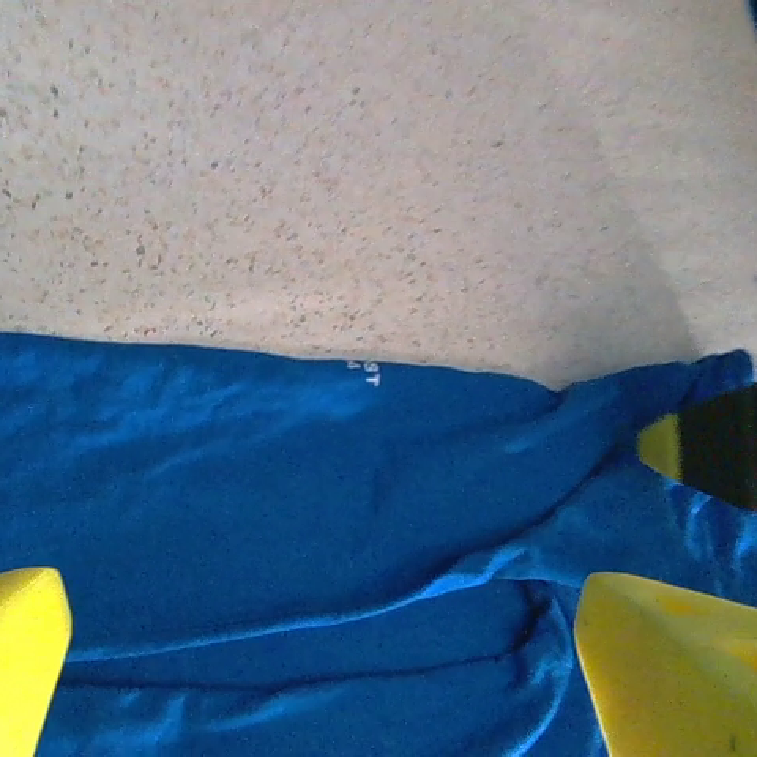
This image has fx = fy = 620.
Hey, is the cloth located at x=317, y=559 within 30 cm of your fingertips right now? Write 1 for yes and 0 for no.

1

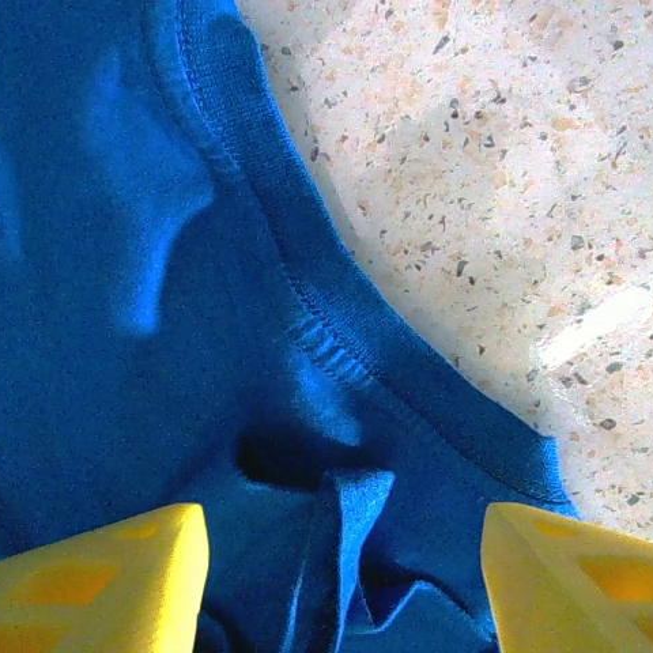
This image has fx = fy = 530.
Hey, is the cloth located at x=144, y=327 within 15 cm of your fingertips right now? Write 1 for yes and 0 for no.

1

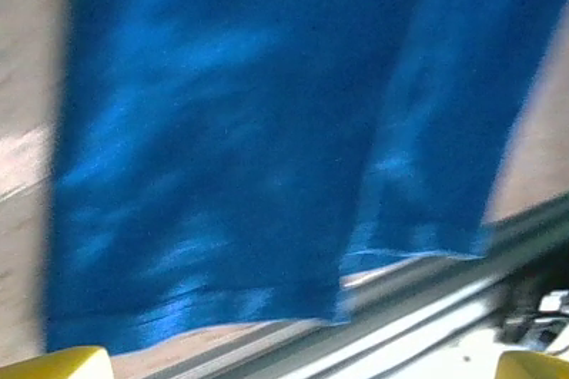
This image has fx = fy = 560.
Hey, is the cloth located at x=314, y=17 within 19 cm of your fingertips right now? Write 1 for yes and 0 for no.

1

